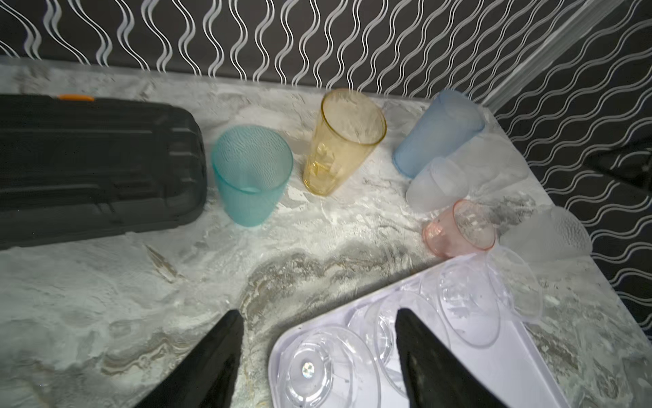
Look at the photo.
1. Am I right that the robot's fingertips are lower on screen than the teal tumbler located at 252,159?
yes
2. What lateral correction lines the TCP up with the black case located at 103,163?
left by 21.7 cm
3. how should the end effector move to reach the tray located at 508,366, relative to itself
right by 26.9 cm, down by 26.8 cm, forward by 12.4 cm
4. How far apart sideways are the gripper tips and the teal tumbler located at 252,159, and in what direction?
left by 8.2 cm
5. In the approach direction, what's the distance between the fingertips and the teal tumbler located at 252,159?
19.8 cm
